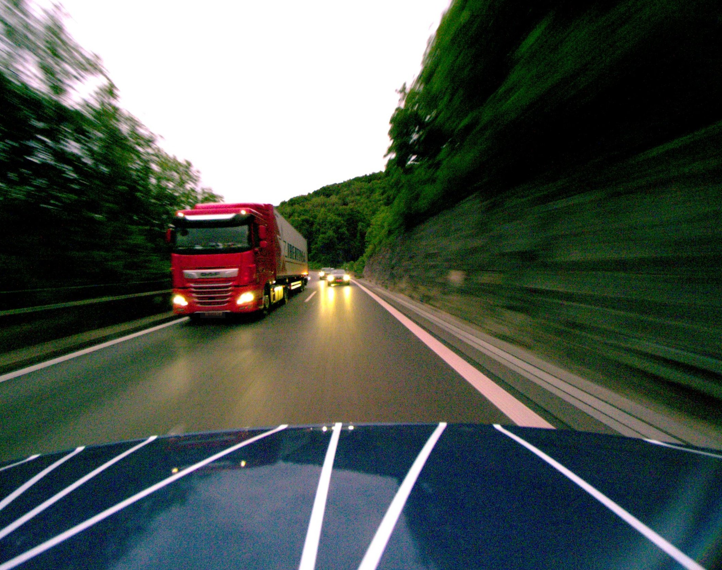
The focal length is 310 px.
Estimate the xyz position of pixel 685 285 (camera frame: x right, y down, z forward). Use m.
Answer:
(3.29, 0.00, 3.42)

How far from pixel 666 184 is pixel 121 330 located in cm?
1124

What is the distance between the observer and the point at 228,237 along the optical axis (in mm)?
10245

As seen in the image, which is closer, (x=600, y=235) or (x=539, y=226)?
(x=600, y=235)

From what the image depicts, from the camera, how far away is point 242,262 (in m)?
8.52

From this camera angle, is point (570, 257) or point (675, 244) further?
point (570, 257)

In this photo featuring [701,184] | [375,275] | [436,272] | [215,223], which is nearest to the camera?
[701,184]

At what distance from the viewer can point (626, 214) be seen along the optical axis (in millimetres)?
4415

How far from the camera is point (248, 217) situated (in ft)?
28.5

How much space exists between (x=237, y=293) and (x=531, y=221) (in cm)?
746

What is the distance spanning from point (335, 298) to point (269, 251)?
19.6 feet

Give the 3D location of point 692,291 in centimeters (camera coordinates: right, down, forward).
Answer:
(330, 6, 336)

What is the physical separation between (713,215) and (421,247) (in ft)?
38.3

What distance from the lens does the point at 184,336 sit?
7895mm

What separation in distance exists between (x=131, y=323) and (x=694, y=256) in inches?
454

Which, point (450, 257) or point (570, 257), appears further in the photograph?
point (450, 257)

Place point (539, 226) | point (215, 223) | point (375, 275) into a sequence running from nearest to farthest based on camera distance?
point (539, 226) < point (215, 223) < point (375, 275)

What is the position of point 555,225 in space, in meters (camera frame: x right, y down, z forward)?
(3.48, -1.09, 5.81)

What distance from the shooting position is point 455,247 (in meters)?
10.5

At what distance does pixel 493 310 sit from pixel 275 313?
770 cm

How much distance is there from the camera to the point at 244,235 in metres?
10.2

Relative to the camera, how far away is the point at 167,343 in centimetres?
711

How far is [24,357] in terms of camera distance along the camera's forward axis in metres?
5.57
